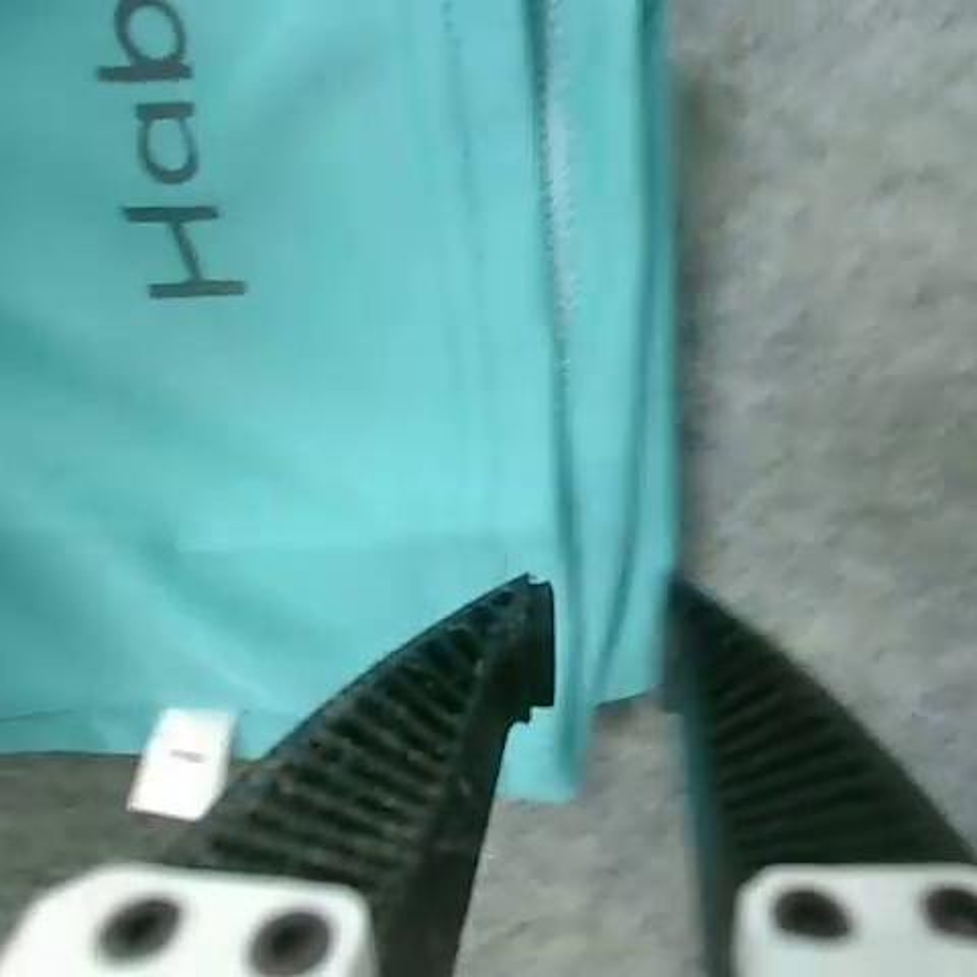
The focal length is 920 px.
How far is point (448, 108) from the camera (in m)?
0.156
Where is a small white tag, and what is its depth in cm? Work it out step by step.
Location: (178, 764)
Edge pixels: (143, 753), (227, 770)
Size in the image = √((227 - 143)² + (770 - 753)²) = 86 px
Real size ≈ 1.8 cm
Distance = focal length × real size / size in the image = 920 × 1.8 / 86 = 19.3 cm
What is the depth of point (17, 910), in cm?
20.2
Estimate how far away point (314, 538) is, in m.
0.179
